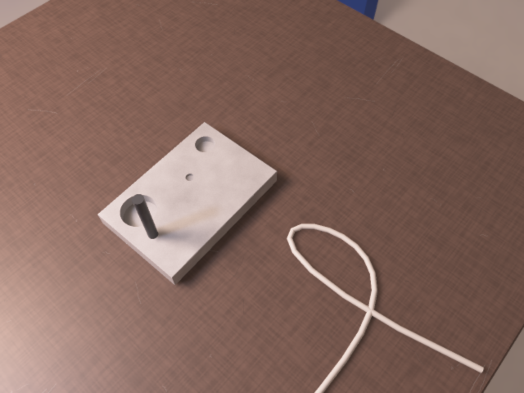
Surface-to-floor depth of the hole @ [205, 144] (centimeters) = 0.9
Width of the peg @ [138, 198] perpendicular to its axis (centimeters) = 1.0
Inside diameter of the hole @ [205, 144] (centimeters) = 2.2
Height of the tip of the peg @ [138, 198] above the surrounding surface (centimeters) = 6.6
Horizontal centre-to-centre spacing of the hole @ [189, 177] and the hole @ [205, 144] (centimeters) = 4.5
